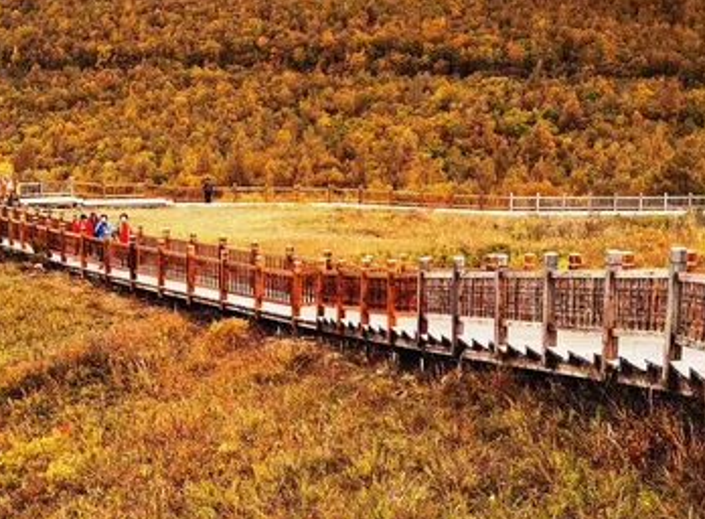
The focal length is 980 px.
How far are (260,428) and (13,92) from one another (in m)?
72.1

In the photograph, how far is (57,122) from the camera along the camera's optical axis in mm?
68407

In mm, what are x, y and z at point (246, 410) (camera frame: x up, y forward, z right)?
(-1970, 12673, -1394)

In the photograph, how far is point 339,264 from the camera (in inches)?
638

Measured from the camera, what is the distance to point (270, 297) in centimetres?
1777

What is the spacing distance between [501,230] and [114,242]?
14.6 m

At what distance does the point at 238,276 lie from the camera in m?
18.8

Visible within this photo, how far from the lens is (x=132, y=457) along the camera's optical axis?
1169cm

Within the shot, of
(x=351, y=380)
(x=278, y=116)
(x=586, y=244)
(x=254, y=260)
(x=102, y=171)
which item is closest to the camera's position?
(x=351, y=380)

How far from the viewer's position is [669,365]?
938 cm

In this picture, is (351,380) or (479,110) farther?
(479,110)

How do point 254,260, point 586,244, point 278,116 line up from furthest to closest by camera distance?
point 278,116 → point 586,244 → point 254,260

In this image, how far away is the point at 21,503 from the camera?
11073 millimetres

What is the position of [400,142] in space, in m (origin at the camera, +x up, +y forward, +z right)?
(7.09, 60.96, 2.80)

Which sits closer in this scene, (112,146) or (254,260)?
(254,260)

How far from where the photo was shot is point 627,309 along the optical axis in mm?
11568

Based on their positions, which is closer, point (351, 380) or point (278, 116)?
point (351, 380)

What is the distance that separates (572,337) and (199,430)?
4.76m

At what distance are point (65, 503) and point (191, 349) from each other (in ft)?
20.3

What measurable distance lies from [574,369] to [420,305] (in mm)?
3305

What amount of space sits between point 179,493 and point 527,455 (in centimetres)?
358

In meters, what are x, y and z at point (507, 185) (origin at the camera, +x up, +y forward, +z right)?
(3.99, 54.80, 8.30)

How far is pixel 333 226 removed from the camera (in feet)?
114
